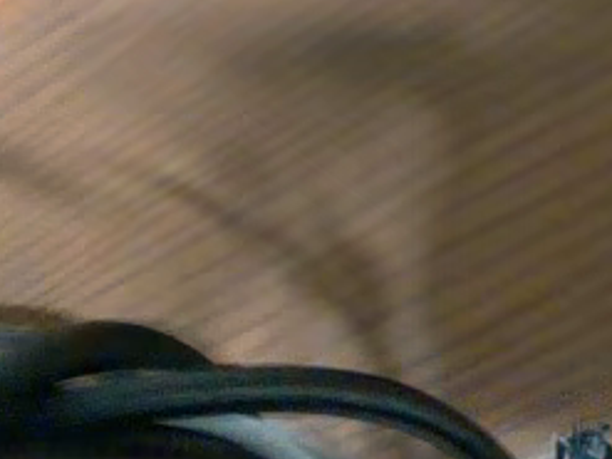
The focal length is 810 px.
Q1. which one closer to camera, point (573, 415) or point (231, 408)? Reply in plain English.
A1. Between point (573, 415) and point (231, 408), the one closer to the camera is point (573, 415).

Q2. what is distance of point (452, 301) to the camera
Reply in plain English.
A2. From the lens, point (452, 301) is about 6.0 in away.

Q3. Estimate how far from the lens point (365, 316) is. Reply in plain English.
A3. Point (365, 316) has a depth from the camera of 6.3 in.

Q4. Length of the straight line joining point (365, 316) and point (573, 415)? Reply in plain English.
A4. Point (573, 415) lies at a distance from point (365, 316) of about 1.7 in.

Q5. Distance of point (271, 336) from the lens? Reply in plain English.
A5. Seen from the camera, point (271, 336) lies at a depth of 6.6 in.

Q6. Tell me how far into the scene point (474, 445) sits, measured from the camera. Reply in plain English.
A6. Point (474, 445) has a depth from the camera of 5.8 in.

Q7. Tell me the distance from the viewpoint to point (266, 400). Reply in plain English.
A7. The distance from the camera to point (266, 400) is 6.4 in.

